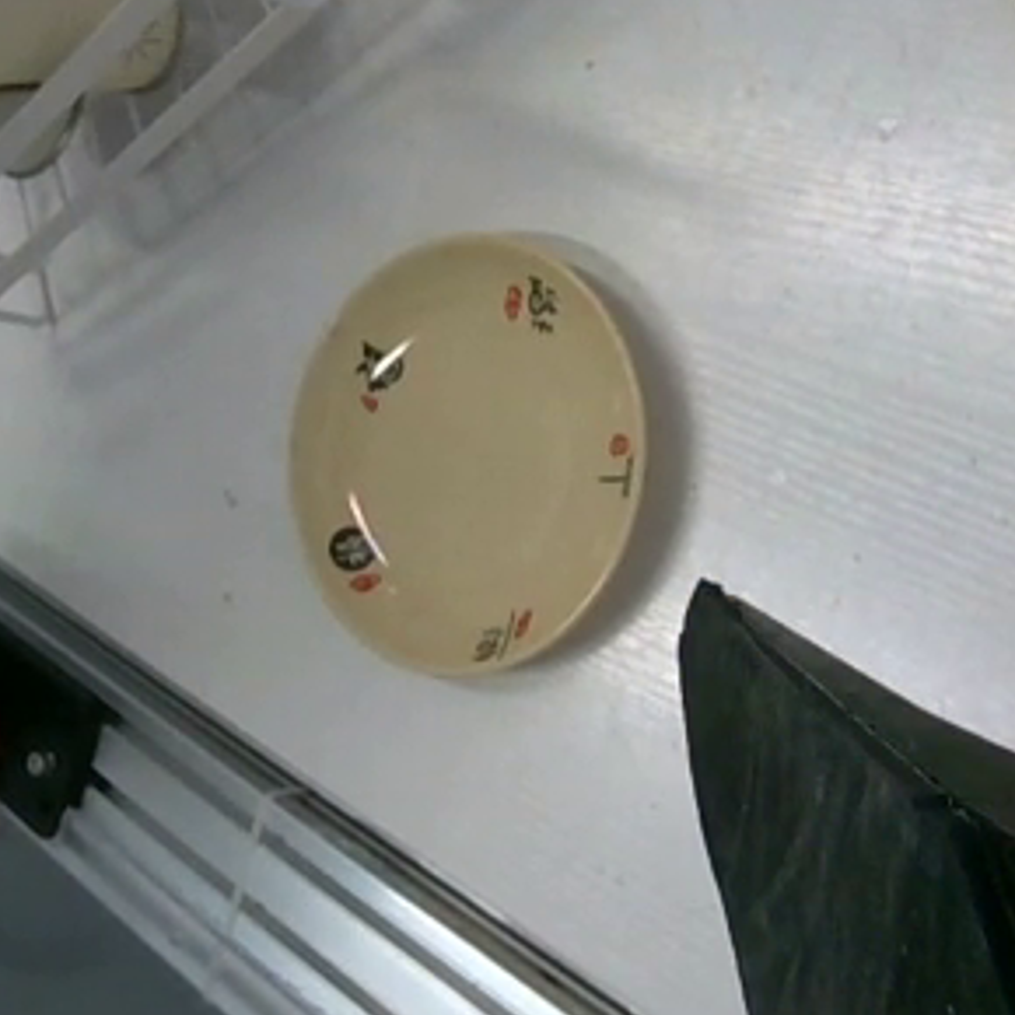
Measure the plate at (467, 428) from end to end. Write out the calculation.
Physical size: about 15.1 cm
Edge pixels: (469, 239), (469, 673)
Apparent size = 673 - 239 = 434 px
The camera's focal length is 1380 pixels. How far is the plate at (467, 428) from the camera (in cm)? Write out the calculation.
Depth = focal length * physical size / apparent size = 1380 * 15.1 / 434 = 48.0 cm
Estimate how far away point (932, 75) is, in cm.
39.1
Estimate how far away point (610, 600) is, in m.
0.449
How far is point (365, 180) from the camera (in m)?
0.534
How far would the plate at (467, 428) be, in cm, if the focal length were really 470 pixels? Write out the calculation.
Depth = focal length * physical size / apparent size = 470 * 15.1 / 434 = 16.4 cm
